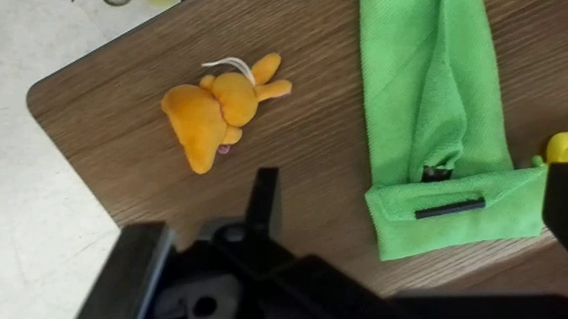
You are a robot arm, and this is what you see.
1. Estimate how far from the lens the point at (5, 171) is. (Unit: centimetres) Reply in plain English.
In this image, the depth of the point at (5, 171) is roughly 126.7 cm.
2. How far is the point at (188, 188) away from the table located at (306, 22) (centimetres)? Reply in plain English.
A string stretched from the point at (188, 188) to the table located at (306, 22) would measure 15.5 cm.
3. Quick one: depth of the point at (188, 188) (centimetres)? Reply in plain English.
Seen from the camera, the point at (188, 188) lies at a depth of 38.3 cm.
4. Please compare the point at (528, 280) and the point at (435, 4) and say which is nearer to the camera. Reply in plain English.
Of the point at (528, 280) and the point at (435, 4), the camera is closer to the point at (435, 4).
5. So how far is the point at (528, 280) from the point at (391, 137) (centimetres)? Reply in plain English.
As the crow flies, the point at (528, 280) to the point at (391, 137) is 17.7 cm.
